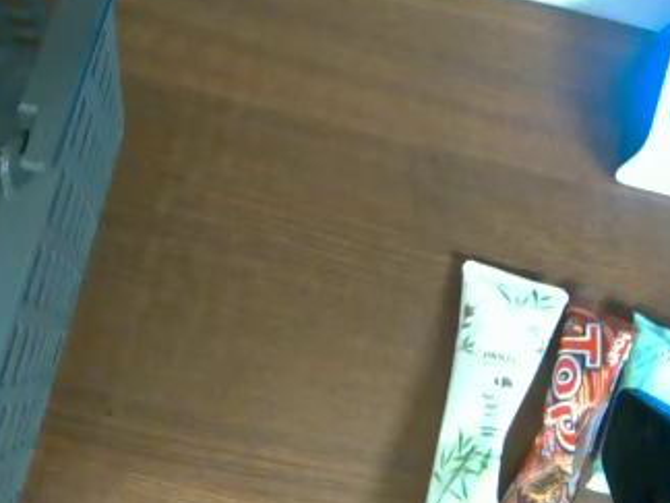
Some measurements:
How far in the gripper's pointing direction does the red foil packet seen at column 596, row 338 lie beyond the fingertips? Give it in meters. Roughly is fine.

I'd say 0.31 meters.

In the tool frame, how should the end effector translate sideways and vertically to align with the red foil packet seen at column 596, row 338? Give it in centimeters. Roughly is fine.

Move the gripper 22 centimeters right and 23 centimeters down.

